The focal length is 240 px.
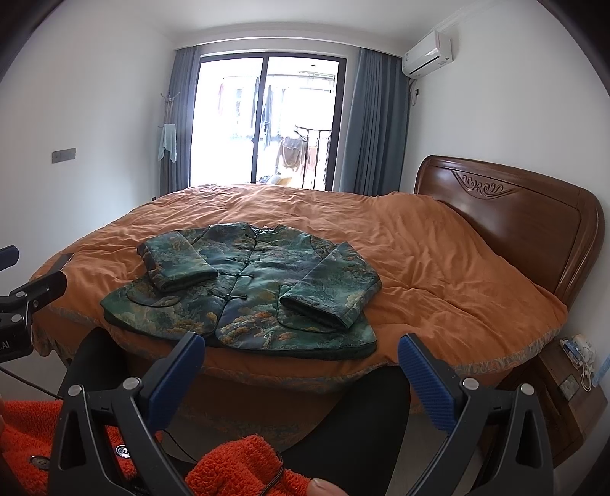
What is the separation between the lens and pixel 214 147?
108.45 inches

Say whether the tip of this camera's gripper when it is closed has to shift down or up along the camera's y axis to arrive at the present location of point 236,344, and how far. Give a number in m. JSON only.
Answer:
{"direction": "down", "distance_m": 0.101}

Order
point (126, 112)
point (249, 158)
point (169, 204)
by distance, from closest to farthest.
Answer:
point (169, 204), point (126, 112), point (249, 158)

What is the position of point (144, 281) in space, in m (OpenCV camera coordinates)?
(-0.369, 0.045, 0.465)

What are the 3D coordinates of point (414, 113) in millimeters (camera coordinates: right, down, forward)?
(1320, -1740, 2084)

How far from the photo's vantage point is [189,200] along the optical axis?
125.1 cm

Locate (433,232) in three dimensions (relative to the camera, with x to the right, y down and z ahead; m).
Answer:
(0.666, -0.150, 1.039)

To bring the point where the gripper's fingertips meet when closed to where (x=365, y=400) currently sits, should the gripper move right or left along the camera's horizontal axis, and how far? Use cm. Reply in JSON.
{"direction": "right", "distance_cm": 10.7}

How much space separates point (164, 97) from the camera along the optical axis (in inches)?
74.40

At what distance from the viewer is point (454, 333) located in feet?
1.481

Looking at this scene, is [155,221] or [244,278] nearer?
[244,278]

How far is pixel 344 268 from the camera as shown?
2.020ft

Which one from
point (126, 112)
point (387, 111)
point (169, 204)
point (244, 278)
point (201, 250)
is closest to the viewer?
point (244, 278)

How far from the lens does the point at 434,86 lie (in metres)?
1.568

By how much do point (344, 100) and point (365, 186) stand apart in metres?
1.122

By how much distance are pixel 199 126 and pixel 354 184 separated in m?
2.210

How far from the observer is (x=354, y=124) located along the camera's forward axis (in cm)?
228.4

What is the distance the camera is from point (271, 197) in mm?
1436

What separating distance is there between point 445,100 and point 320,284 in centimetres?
218.4

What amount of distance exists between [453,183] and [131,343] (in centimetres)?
195.7

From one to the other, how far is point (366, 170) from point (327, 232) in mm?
1919

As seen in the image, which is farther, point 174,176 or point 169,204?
point 174,176

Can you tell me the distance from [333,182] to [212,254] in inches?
95.43

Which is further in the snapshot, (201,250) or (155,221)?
(155,221)

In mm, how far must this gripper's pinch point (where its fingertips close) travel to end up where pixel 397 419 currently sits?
305

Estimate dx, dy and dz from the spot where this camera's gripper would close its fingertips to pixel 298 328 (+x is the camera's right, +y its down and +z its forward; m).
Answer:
(-0.006, 0.085, 0.293)

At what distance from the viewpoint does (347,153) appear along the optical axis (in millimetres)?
2442
